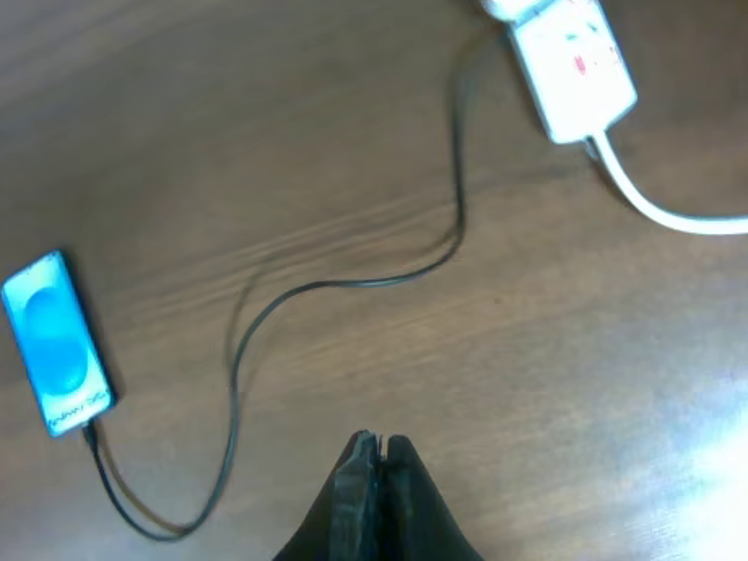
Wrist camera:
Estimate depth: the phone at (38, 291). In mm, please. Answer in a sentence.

From the viewpoint of this photo, the phone at (38, 291) is 490 millimetres away.

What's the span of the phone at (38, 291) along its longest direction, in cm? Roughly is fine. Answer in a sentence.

The object referred to as the phone at (38, 291) is roughly 16 centimetres long.

